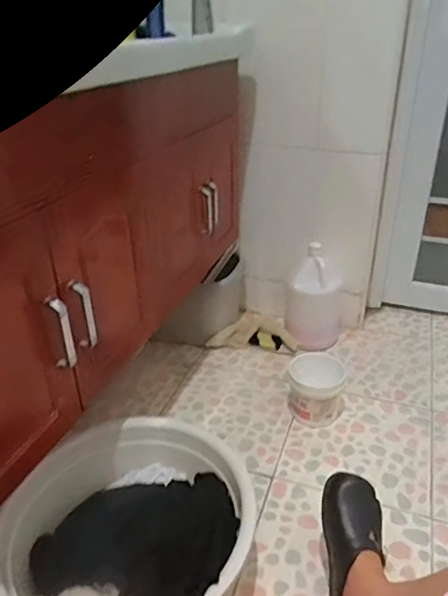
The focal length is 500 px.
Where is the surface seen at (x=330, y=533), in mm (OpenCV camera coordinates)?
(163, 361, 754)

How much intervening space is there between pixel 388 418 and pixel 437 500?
0.692 feet

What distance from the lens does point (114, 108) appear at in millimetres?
1197

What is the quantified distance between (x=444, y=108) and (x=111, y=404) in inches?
46.50

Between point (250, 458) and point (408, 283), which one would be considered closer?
point (250, 458)

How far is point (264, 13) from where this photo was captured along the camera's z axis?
3.467ft

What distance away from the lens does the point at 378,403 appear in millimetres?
1153

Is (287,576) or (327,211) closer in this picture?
(287,576)

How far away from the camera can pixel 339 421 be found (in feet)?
3.657

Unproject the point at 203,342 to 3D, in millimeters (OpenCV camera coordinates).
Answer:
(-58, 129, 1450)

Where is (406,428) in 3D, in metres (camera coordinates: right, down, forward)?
(0.406, 0.290, 1.090)

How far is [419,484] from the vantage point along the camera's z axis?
0.970 metres

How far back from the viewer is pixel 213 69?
3.844ft

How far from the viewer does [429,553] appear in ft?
2.764

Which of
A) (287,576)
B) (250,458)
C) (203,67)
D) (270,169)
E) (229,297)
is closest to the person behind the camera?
(287,576)

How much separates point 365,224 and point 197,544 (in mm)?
946

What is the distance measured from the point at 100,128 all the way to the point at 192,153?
23.5 cm

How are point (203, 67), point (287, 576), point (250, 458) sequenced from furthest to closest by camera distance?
point (203, 67), point (250, 458), point (287, 576)

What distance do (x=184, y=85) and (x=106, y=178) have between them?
0.299 meters

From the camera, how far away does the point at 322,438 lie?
1083 mm

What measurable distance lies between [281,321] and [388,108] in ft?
2.145

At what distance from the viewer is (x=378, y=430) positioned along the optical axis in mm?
1088
